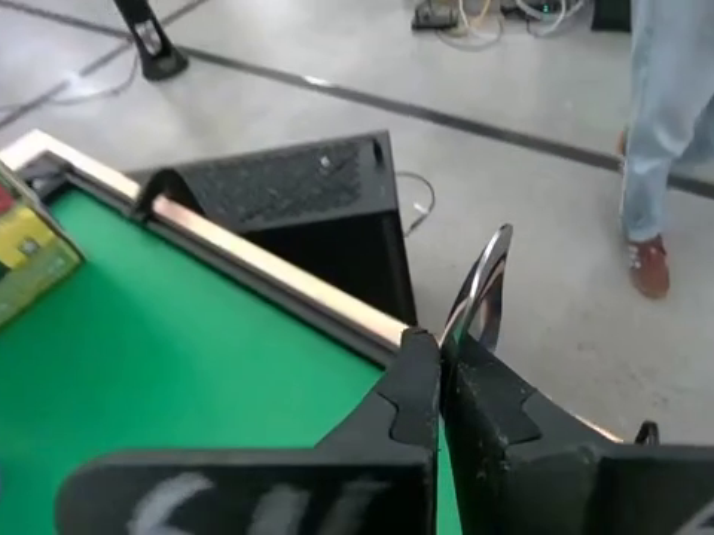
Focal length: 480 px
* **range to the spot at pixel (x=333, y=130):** 203 centimetres
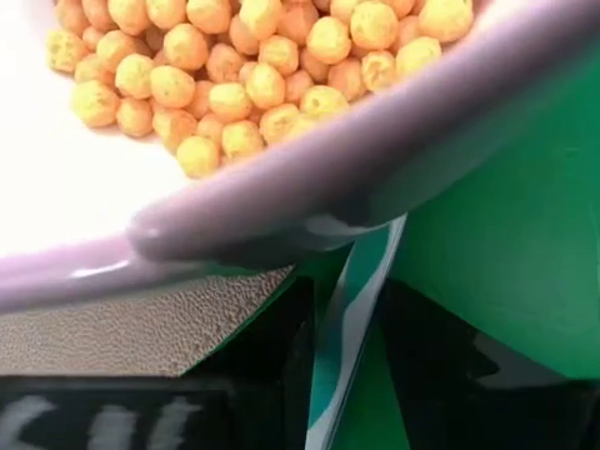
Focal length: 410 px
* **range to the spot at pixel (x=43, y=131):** 11 centimetres
